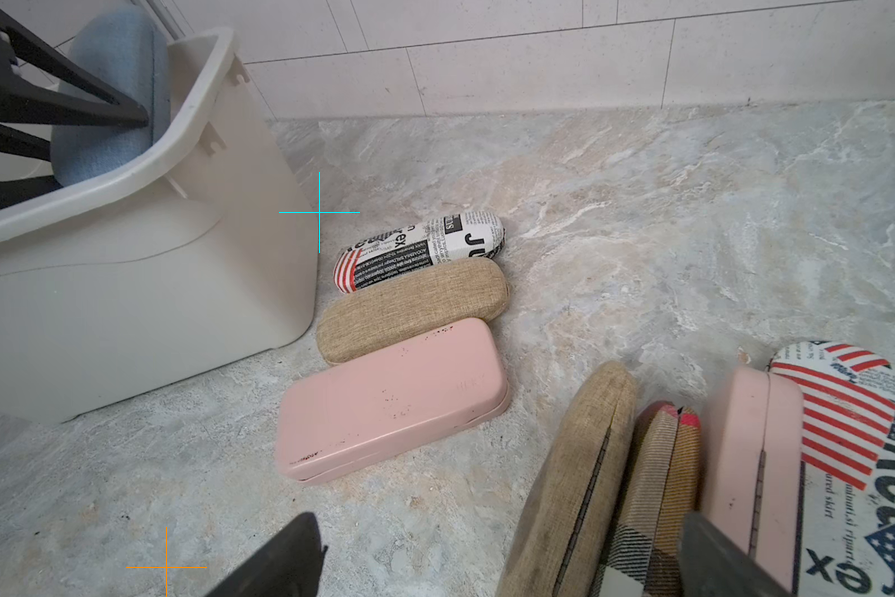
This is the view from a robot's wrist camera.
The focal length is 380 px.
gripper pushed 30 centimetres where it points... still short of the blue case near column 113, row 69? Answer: no
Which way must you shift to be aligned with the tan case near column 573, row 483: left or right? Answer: right
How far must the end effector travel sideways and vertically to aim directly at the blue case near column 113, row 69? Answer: left: 25.0 centimetres; up: 11.2 centimetres
